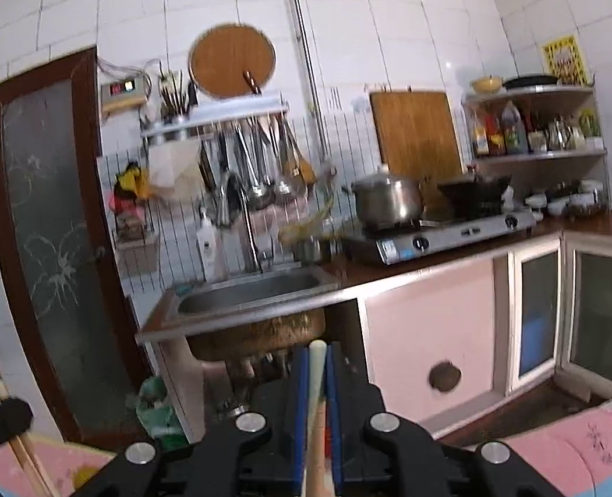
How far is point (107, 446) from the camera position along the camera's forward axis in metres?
1.38

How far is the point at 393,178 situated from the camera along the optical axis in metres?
1.17

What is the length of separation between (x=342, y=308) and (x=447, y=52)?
4.913 feet

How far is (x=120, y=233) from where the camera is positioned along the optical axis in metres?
1.17

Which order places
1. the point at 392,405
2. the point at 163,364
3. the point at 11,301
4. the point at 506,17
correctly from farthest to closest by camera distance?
the point at 506,17
the point at 11,301
the point at 392,405
the point at 163,364

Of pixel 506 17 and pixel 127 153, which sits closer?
pixel 127 153

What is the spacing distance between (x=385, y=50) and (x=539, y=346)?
1.51 m

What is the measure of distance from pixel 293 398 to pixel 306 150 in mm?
1451

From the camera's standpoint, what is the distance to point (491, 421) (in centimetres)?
118.8

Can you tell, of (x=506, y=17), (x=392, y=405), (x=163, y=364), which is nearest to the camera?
(x=163, y=364)

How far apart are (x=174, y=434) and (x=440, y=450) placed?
1.22m

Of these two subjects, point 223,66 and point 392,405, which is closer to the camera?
point 392,405

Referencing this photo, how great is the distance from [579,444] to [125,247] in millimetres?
1335

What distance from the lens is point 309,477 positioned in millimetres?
101

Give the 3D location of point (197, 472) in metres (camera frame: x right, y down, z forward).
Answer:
(-0.022, 0.045, 0.060)

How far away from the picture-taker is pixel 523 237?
3.800 ft

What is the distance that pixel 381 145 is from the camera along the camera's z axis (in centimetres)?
154.2

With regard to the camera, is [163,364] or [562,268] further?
[562,268]

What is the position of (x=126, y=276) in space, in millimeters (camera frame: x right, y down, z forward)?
(-746, 113, 1360)

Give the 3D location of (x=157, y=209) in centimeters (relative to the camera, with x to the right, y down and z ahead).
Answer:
(-60.0, -15.9, 136.1)

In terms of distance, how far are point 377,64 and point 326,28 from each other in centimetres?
29.3

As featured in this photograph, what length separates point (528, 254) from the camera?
3.700 feet

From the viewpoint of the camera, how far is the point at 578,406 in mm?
1098
